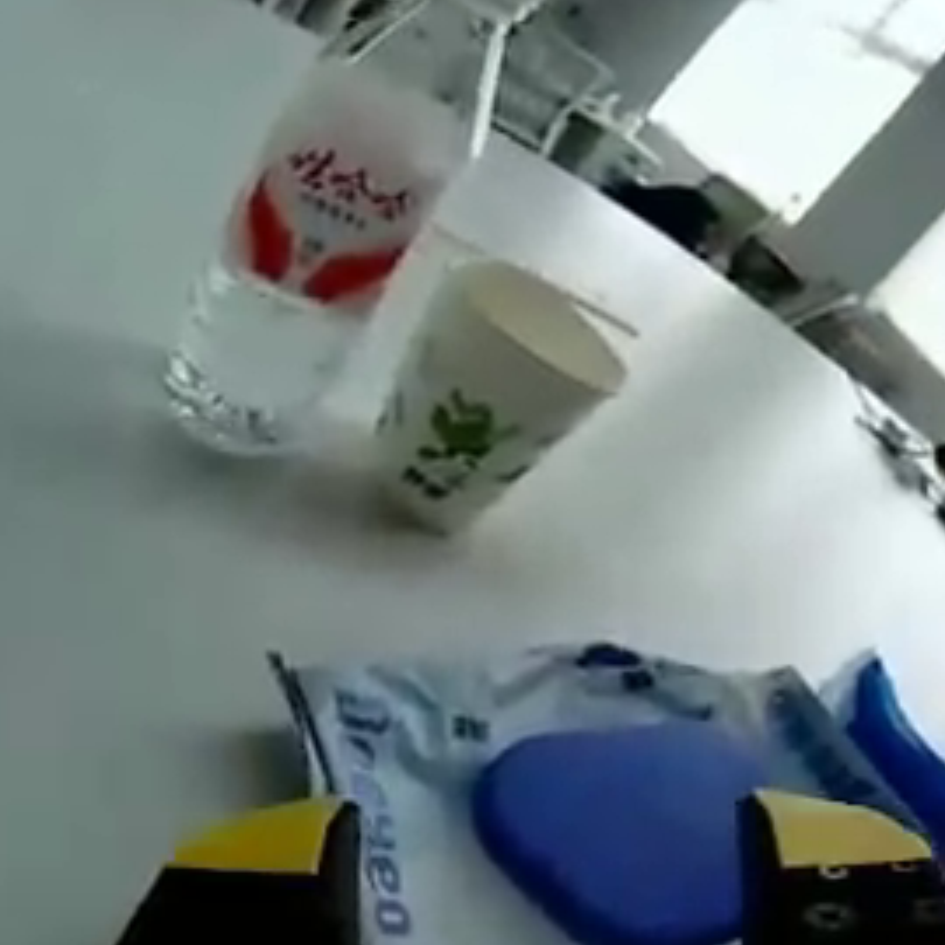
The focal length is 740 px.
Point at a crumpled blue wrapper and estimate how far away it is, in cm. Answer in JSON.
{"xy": [911, 771], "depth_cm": 31.1}
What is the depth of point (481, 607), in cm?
25.3
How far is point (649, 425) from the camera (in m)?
0.49
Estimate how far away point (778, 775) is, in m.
0.24
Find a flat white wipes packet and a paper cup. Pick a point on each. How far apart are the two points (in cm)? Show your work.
Flat white wipes packet: at (526, 838), depth ≈ 16.7 cm
Paper cup: at (484, 400), depth ≈ 23.3 cm
Difference across the image ≈ 11.4 cm
Depth difference = 23.3 − 16.7 = 6.6 cm
Total distance = √(difference across the image² + depth difference²) = √(11.4² + 6.6²) = 13.2 cm
